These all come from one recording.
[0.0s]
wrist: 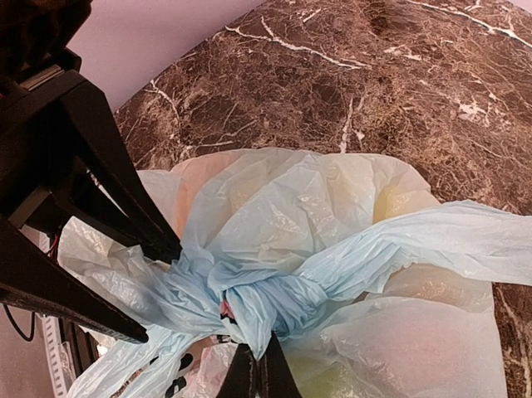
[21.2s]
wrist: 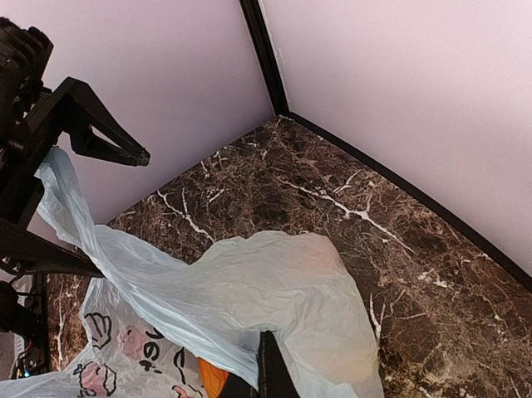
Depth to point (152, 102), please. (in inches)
21.8 in
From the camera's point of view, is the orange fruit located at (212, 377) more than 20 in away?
No
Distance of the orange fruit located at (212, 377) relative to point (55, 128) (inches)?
11.5 in
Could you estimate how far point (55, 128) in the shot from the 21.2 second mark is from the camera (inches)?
6.4 in
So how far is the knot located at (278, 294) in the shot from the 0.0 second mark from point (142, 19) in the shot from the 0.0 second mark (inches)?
19.9 in
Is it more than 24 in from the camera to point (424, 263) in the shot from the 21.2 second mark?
No
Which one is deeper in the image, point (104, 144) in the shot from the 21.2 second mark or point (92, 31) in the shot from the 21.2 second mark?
Point (92, 31) in the shot from the 21.2 second mark
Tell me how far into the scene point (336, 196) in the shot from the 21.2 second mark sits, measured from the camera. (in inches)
18.2 in
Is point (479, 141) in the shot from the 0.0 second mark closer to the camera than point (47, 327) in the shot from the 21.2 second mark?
Yes
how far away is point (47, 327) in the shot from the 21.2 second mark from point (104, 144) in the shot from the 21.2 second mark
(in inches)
19.5 in
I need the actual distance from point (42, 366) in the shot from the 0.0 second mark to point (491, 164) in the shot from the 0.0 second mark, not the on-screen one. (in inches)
23.0 in
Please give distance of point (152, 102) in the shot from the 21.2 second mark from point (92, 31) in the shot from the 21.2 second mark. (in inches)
8.0 in
